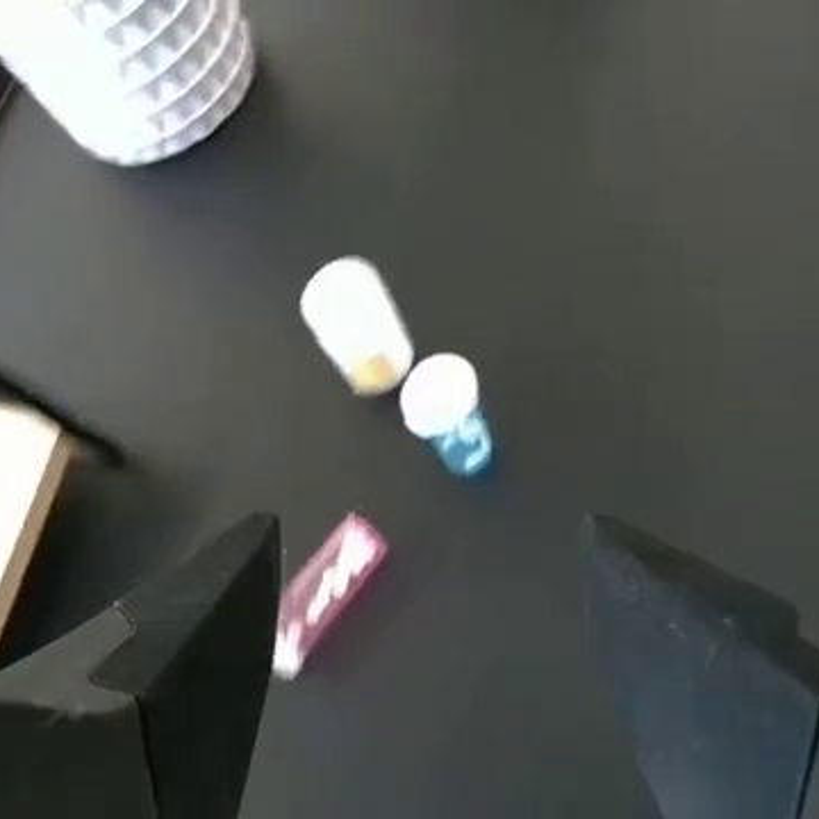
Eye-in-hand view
**Looking at the white cap at <442, 390>, how wide is it? A rough figure will do.**
approximately 0.03 metres

**How much distance separates the camera from the white bottle at <346, 305>? A rough figure will do.**
approximately 0.29 metres

**Find the depth of the white cap at <442, 390>. A rough figure will do.**
approximately 0.26 metres

